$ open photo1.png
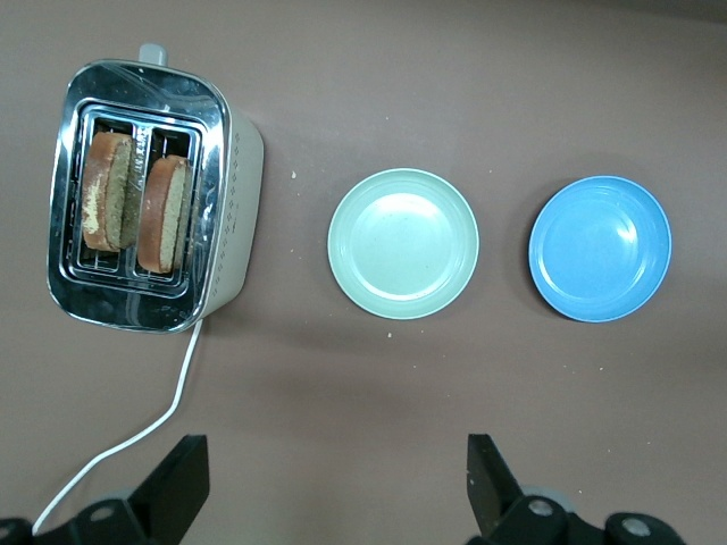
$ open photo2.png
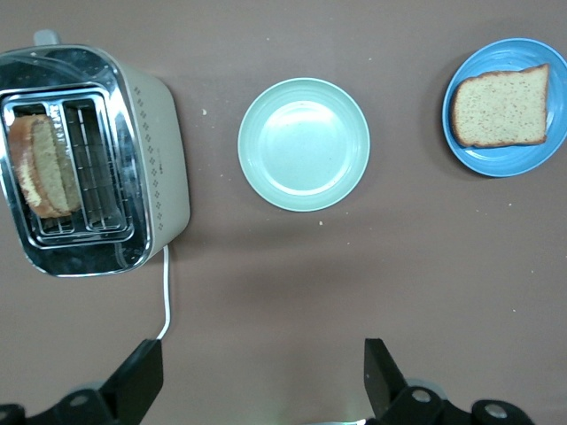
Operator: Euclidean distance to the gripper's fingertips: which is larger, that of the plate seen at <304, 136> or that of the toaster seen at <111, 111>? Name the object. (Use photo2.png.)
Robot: The plate.
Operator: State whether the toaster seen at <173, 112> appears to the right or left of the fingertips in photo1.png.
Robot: Left.
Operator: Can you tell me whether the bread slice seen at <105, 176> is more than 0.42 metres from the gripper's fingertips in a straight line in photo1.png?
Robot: No.
